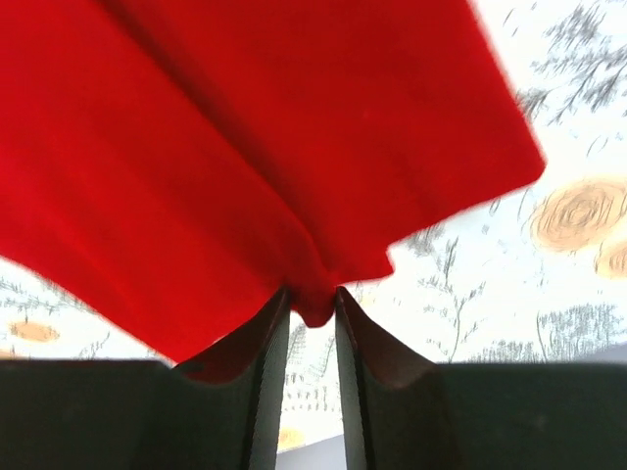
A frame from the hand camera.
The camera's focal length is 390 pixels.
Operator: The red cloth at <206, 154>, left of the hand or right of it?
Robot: Left.
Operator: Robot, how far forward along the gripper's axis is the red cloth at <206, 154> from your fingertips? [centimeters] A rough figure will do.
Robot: Around 2 centimeters to go.
